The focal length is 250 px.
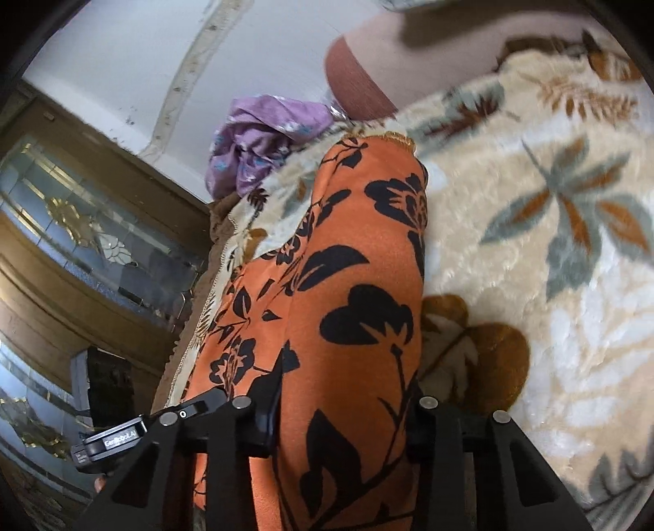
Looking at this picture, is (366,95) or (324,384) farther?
(366,95)

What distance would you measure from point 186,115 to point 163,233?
1.686ft

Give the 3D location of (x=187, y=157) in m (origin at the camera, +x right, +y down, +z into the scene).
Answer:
(-0.664, -0.596, 0.900)

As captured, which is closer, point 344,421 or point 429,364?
point 344,421

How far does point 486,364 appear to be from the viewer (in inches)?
4.57

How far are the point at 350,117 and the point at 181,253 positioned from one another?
2.943ft

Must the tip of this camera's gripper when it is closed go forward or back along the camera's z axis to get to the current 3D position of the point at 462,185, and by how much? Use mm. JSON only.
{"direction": "forward", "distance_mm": 57}

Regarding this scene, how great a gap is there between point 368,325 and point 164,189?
121.9 cm

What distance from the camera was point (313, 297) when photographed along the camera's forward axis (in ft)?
0.32

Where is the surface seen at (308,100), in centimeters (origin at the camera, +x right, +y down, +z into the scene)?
(-7.2, -58.0, 61.9)

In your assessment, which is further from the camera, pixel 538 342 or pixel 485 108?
pixel 485 108

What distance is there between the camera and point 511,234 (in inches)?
5.43

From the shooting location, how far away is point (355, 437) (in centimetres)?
6.7

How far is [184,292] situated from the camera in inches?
37.15

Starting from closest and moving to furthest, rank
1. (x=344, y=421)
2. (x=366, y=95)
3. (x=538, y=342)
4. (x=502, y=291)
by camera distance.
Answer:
(x=344, y=421)
(x=538, y=342)
(x=502, y=291)
(x=366, y=95)

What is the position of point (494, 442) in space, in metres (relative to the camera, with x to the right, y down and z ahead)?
(0.051, 0.049, 0.056)

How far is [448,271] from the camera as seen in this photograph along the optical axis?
16.4cm

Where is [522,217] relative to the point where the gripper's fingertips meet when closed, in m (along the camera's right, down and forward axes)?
(0.133, -0.087, 0.006)

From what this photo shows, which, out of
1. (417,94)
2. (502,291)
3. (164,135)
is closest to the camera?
(502,291)

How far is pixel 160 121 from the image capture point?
28.18 inches

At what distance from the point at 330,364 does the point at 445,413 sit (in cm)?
4.3

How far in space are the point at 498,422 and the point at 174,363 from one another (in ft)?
2.12

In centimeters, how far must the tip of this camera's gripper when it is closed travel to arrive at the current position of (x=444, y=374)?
6.6

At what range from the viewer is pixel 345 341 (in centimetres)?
8.3

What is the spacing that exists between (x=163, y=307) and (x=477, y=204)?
1.07m

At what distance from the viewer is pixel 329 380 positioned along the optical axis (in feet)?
0.25

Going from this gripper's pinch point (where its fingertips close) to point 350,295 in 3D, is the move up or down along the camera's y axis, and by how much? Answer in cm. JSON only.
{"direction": "up", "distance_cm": 3.4}
